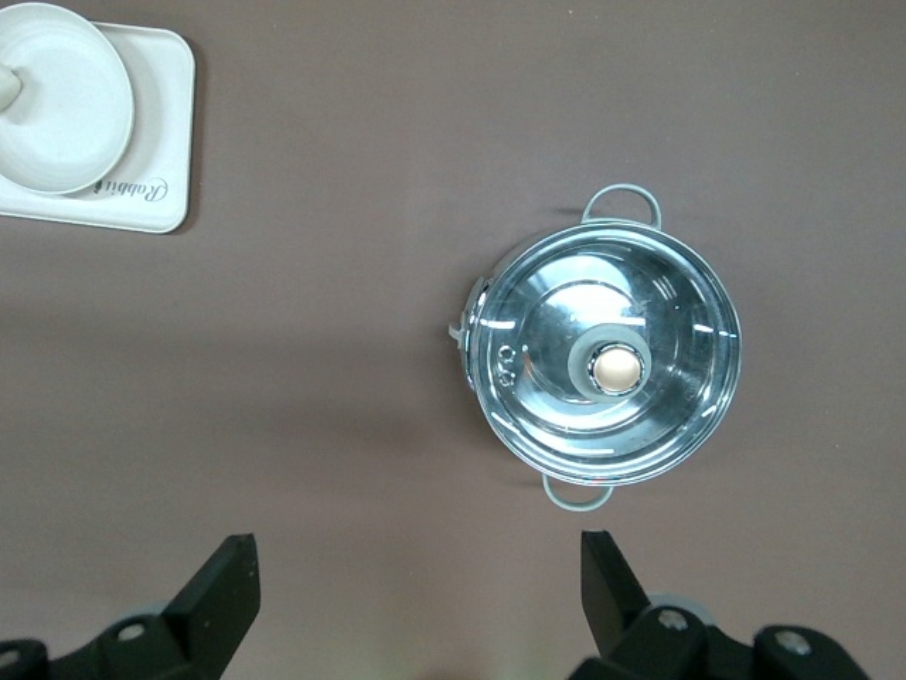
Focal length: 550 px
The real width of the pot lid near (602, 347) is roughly 238 mm.
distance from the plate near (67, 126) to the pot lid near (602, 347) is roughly 641 mm
